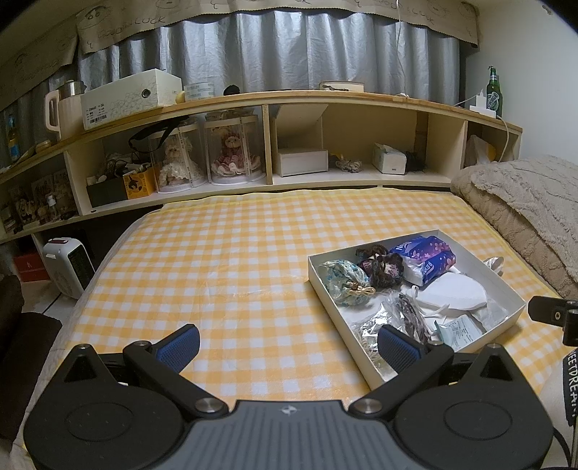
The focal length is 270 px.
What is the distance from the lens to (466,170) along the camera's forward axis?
73.6 cm

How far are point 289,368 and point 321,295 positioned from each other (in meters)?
0.13

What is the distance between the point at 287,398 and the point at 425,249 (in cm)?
36.3

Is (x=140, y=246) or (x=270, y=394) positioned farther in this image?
(x=140, y=246)

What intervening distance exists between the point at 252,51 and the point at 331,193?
26.18 inches

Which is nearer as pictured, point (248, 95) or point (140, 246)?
point (140, 246)

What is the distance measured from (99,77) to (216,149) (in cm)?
70.1

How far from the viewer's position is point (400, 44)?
78.1cm

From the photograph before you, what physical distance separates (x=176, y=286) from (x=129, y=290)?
9.8cm

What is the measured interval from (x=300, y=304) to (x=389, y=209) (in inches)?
17.01

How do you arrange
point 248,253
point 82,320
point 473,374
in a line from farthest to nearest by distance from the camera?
point 248,253
point 82,320
point 473,374

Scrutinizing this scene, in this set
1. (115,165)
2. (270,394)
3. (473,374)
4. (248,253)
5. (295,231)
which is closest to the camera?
(473,374)

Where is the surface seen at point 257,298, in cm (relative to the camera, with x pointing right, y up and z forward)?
(-5.4, -5.8, 45.8)

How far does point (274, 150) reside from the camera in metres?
0.85

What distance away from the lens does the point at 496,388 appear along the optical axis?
0.05m

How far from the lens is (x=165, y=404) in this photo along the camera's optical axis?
0.186 feet

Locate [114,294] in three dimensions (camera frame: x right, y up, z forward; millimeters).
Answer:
(-331, -58, 434)

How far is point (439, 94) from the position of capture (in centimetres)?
91.3

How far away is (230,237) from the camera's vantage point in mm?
601

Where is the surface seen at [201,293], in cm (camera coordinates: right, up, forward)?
(-15.3, -5.2, 45.9)

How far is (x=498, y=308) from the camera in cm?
36.4

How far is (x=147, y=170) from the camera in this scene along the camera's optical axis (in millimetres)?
793

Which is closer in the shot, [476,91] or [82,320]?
[82,320]
